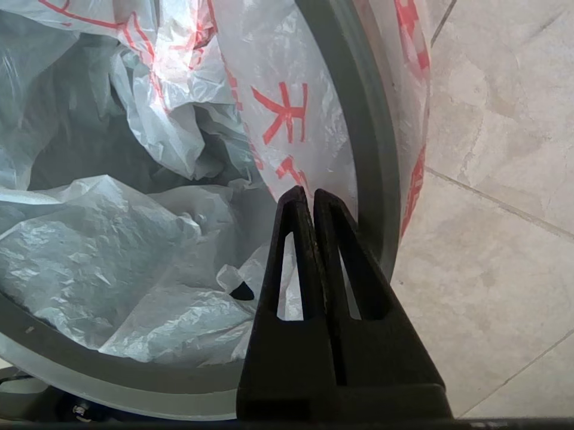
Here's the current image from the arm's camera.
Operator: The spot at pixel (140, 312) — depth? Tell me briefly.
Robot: Roughly 0.195 meters from the viewpoint.
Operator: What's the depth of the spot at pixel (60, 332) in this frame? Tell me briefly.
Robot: Maybe 0.202 meters.
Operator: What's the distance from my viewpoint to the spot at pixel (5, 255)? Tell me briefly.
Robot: The depth is 0.199 meters.
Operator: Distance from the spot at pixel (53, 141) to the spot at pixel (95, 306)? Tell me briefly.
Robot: I'd say 0.101 meters.
